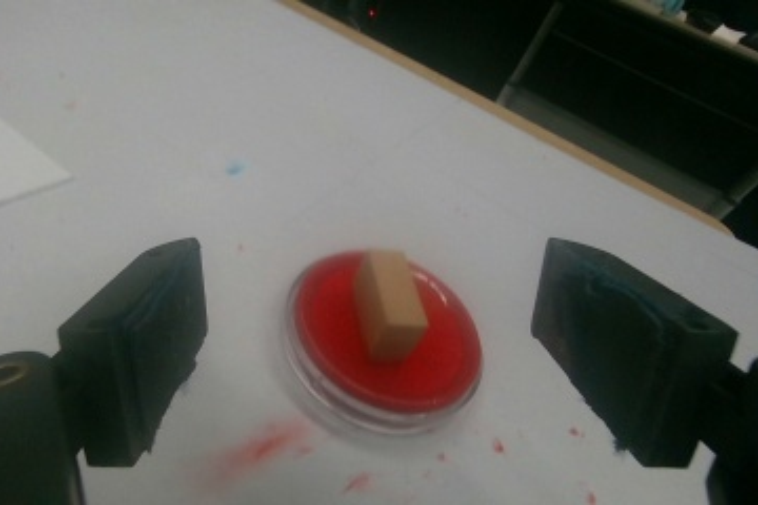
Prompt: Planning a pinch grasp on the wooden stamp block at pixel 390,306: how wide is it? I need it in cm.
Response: 2.5cm.

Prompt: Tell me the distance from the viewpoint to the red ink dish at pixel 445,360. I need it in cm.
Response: 17.1cm.

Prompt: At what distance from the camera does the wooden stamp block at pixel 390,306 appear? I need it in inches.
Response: 6.1in.

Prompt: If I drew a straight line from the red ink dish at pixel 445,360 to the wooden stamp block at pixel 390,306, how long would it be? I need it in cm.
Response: 3.6cm.

